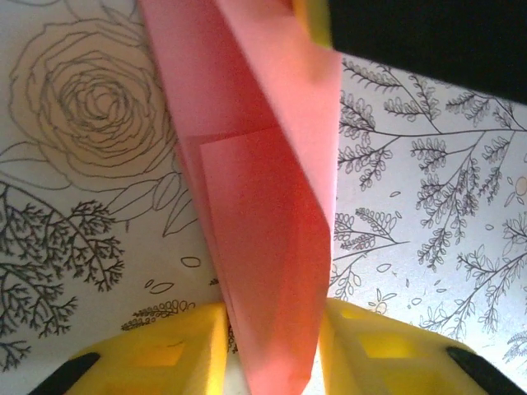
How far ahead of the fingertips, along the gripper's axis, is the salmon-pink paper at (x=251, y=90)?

Something like 25 millimetres.

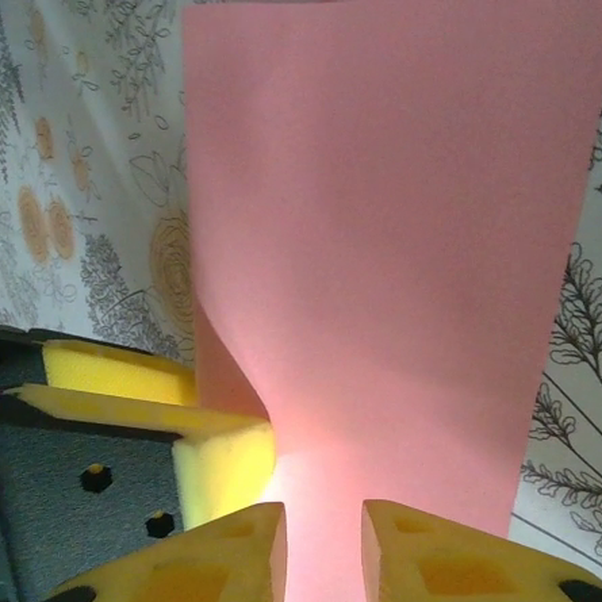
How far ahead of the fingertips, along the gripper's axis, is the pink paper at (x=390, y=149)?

Something like 37 millimetres.

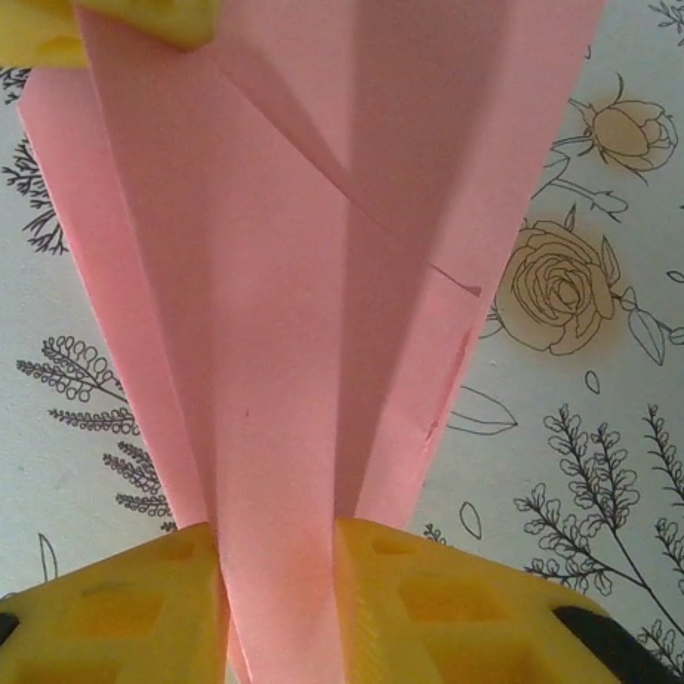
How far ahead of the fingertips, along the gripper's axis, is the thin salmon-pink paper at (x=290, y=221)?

Something like 21 millimetres.

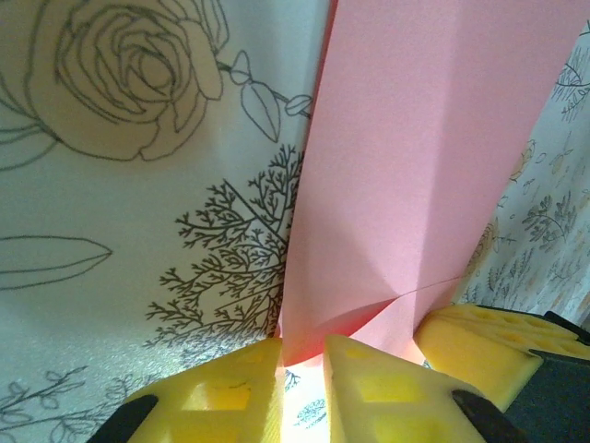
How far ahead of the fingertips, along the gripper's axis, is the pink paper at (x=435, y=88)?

Something like 23 millimetres.

